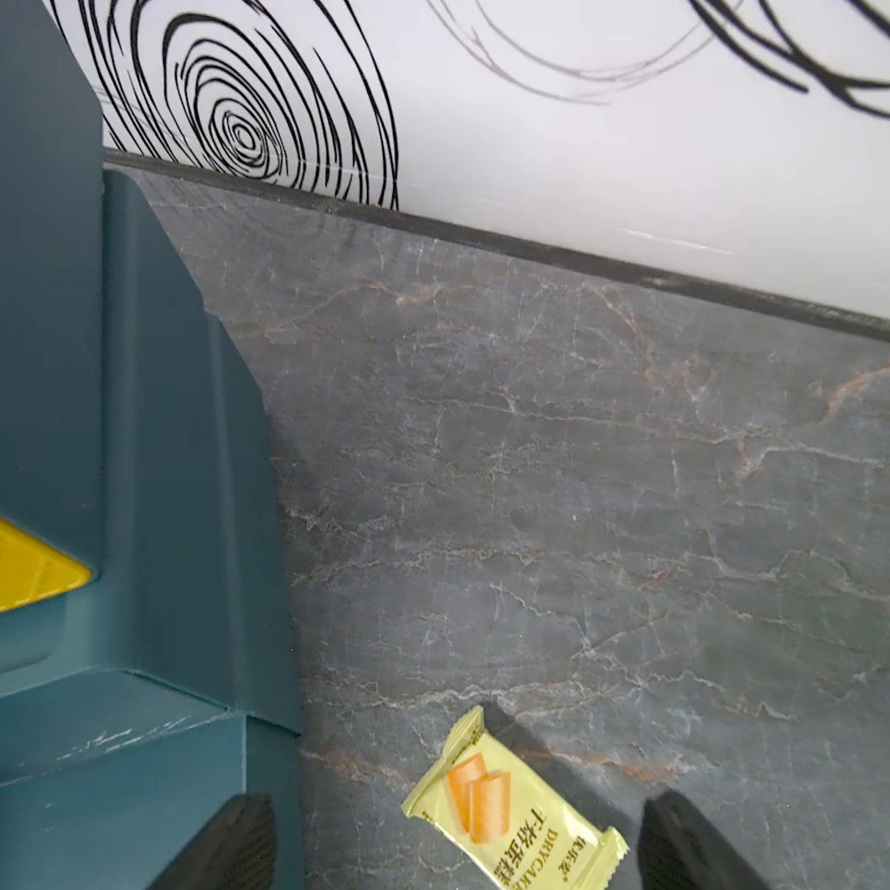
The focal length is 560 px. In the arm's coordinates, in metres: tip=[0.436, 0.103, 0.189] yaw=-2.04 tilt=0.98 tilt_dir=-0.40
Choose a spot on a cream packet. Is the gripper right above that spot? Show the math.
Cream packet: at (508, 832)
Where the gripper would land: (500, 834)
Gap right in the picture ≈ 0.004 m
Gap up in the picture ≈ 0.001 m
Picture right, in the arm's axes = (cos(yaw), sin(yaw)) = (cos(-2.04), sin(-2.04)) = (-0.452, -0.892)
Picture up, in the arm's axes = (-sin(yaw), cos(yaw)) = (0.892, -0.452)
Move = gap right * picture right + gap up * picture up = 0.004 * (-0.452, -0.892) + 0.001 * (0.892, -0.452) = (-0.001, -0.004) m
Target = tip + move = (0.436, 0.103) + (-0.001, -0.004) = (0.435, 0.099) m
Distance to move = sqrt((-0.001)^2 + (-0.004)^2) = 0.004 m
Lined up (within 0.02 m)? 0.004 < 0.02, so yes
